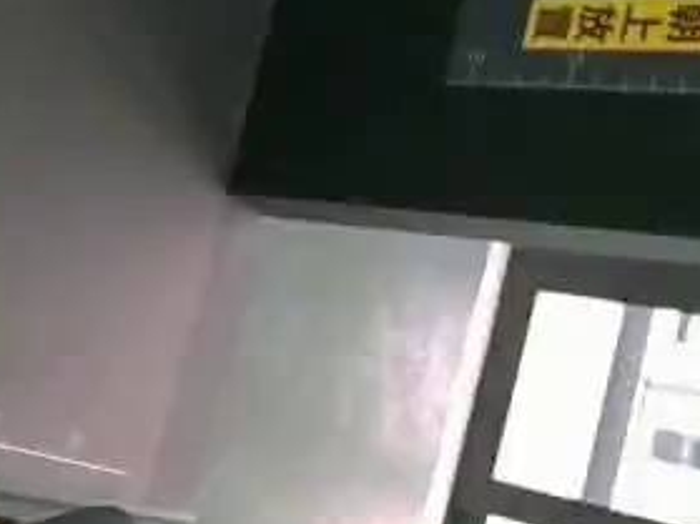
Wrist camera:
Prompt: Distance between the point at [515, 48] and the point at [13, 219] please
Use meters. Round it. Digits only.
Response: 0.18

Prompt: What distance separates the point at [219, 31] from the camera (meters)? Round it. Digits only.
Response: 0.43

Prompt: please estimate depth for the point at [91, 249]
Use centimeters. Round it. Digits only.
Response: 37

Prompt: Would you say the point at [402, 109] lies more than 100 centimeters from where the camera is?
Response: no

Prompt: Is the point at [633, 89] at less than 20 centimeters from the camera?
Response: no

